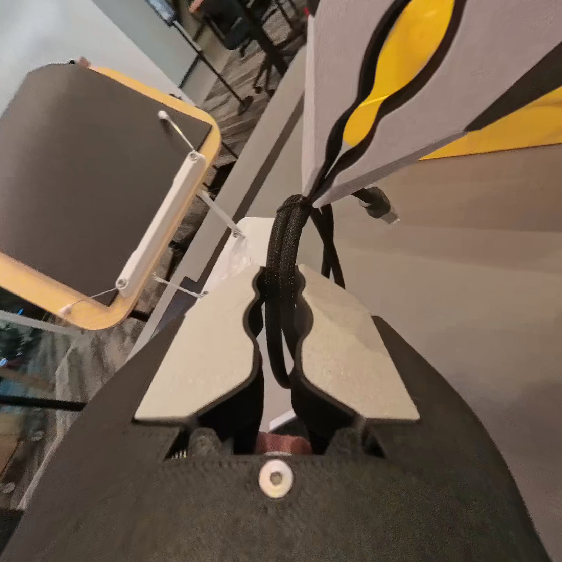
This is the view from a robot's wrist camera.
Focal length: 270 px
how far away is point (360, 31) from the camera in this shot 3.2 inches
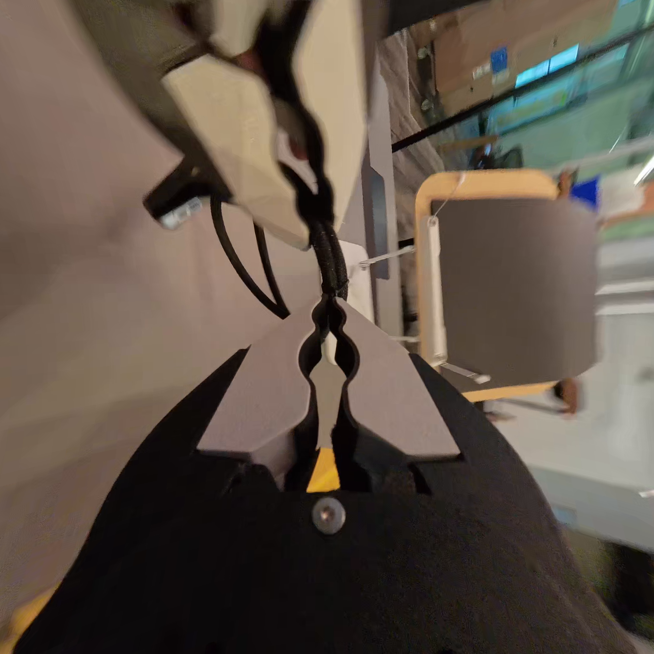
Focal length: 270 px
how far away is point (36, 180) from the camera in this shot 7.8 inches
